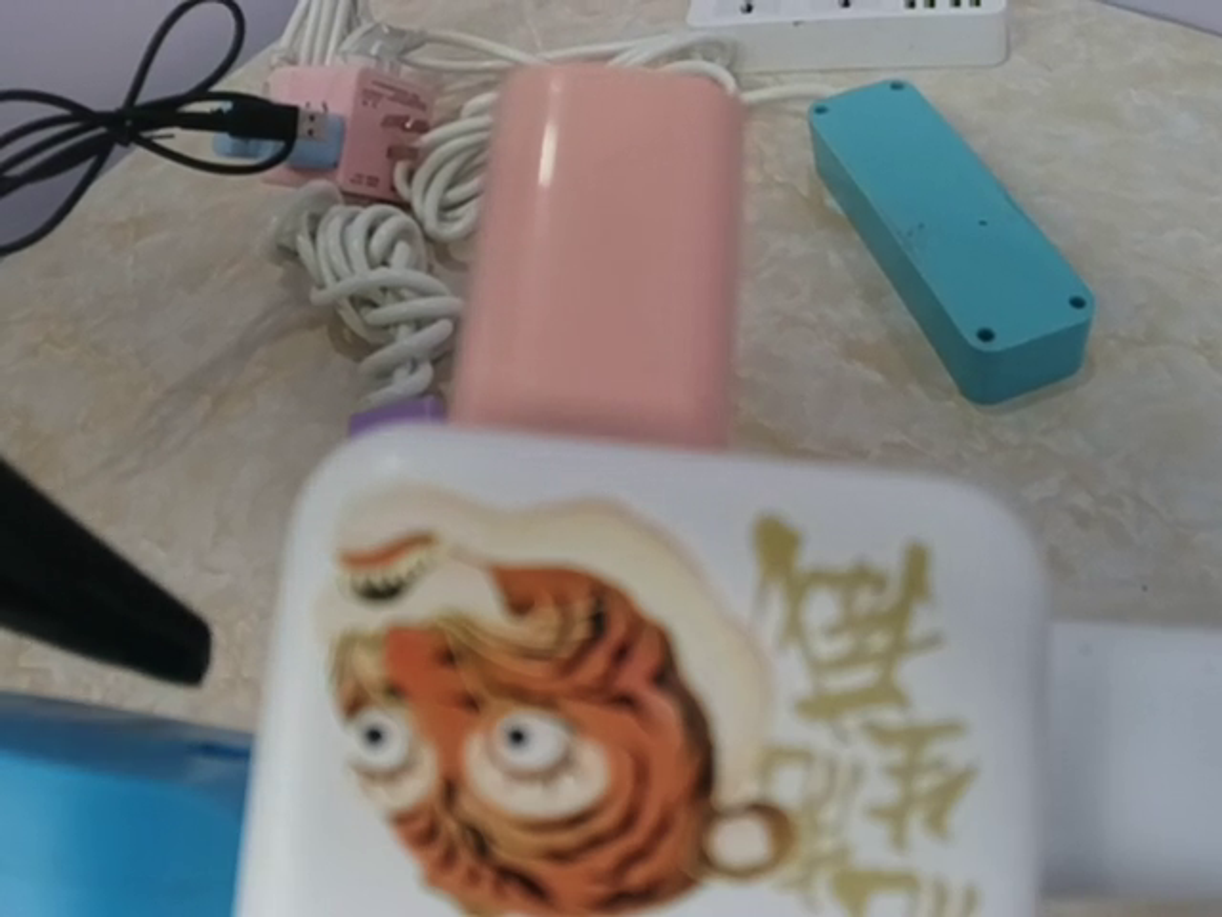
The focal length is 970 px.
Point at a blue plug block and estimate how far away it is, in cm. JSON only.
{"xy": [990, 291], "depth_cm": 32.2}
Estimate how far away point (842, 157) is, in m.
0.380
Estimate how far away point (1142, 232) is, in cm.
36.0
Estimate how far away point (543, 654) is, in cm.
6.3
